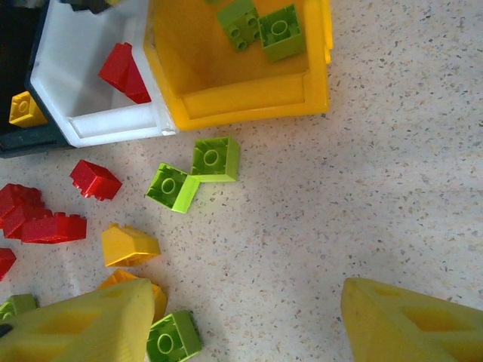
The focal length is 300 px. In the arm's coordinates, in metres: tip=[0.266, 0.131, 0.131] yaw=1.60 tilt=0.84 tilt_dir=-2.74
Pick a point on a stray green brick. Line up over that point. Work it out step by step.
Stray green brick: at (214, 158)
Spot straight below the gripper: (313, 284)
Error right in the picture ~ -0.069 m
Error up in the picture ~ 0.097 m
Picture right, in the arm's axes = (cos(yaw), sin(yaw)) = (cos(1.60), sin(1.60)) = (-0.029, 1.000)
Picture up, in the arm's axes = (-sin(yaw), cos(yaw)) = (-1.000, -0.029)
Move = error right * picture right + error up * picture up = -0.069 * (-0.029, 1.000) + 0.097 * (-1.000, -0.029) = (-0.095, -0.072) m
New position = tip + move = (0.266, 0.131) + (-0.095, -0.072) = (0.171, 0.059) m
Length of the move = sqrt((-0.095)**2 + (-0.072)**2) = 0.119 m
Lined up before moving (within 0.02 m)? 0.119 >= 0.02, so no
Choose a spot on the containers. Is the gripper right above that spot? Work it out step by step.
Containers: at (241, 98)
Spot straight below the gripper: (313, 284)
Error right in the picture ~ -0.033 m
Error up in the picture ~ 0.127 m
Picture right, in the arm's axes = (cos(yaw), sin(yaw)) = (cos(1.60), sin(1.60)) = (-0.029, 1.000)
Picture up, in the arm's axes = (-sin(yaw), cos(yaw)) = (-1.000, -0.029)
Move = error right * picture right + error up * picture up = -0.033 * (-0.029, 1.000) + 0.127 * (-1.000, -0.029) = (-0.126, -0.037) m
New position = tip + move = (0.266, 0.131) + (-0.126, -0.037) = (0.140, 0.094) m
Length of the move = sqrt((-0.126)**2 + (-0.037)**2) = 0.131 m
Lined up (within 0.02 m)? 0.131 >= 0.02, so no
